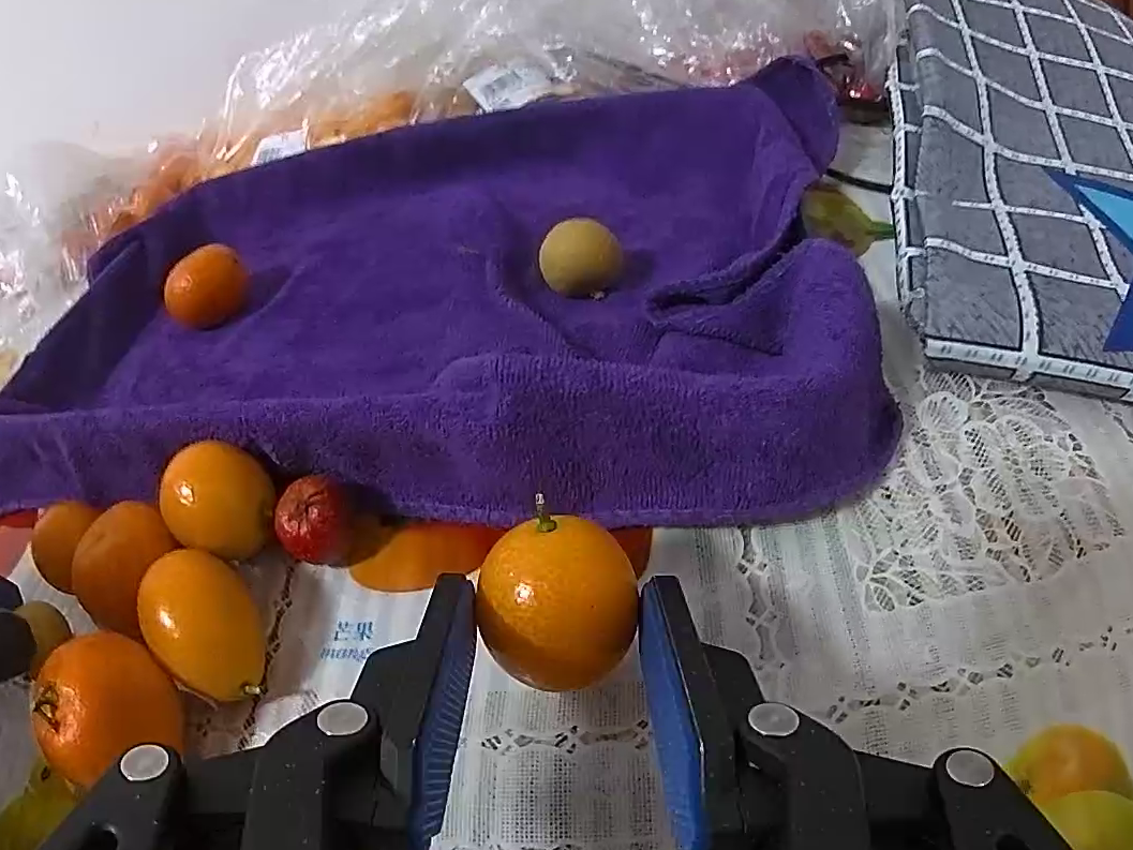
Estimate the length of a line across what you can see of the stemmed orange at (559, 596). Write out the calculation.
Actual span ≈ 3.2 cm
Endpoints: (518, 679), (596, 524)
Span in the image = sqrt((596 - 518)^2 + (679 - 524)^2) = 174 px
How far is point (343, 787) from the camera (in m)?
0.069
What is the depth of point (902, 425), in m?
0.160
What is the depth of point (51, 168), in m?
0.343
